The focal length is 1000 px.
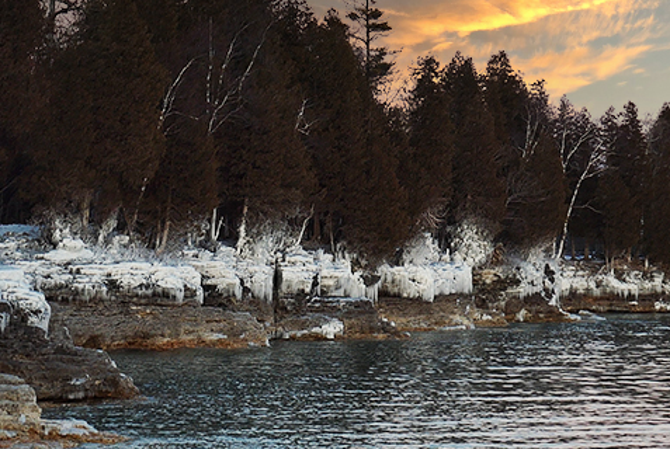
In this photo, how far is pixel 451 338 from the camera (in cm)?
5275

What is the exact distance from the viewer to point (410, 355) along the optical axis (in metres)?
41.7

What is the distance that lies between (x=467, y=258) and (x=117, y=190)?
3240 centimetres

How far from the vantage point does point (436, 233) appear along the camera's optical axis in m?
73.6

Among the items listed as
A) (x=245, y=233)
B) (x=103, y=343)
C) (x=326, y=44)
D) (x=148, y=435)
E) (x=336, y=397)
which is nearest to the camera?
(x=148, y=435)

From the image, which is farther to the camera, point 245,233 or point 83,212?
point 245,233

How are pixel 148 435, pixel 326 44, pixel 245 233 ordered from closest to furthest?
pixel 148 435
pixel 245 233
pixel 326 44

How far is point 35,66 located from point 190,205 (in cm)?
977

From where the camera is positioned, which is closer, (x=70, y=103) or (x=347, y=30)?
(x=70, y=103)

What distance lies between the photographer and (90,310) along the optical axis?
3993 centimetres

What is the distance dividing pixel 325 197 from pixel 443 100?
1575cm

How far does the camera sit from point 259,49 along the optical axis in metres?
58.5

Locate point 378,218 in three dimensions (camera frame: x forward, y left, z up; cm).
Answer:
(5842, -256, 38)

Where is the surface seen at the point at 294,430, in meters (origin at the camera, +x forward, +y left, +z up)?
(21.30, 0.86, -4.37)

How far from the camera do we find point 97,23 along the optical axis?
150 feet

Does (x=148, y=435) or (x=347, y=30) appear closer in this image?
(x=148, y=435)

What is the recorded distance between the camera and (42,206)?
1695 inches

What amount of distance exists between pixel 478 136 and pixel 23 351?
53.4 m

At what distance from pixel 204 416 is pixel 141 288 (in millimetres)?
19198

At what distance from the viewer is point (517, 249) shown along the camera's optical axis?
252ft

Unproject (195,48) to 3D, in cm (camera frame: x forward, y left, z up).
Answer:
(5419, 754, 957)

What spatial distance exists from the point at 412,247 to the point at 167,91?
20.3m

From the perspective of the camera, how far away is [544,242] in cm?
7733
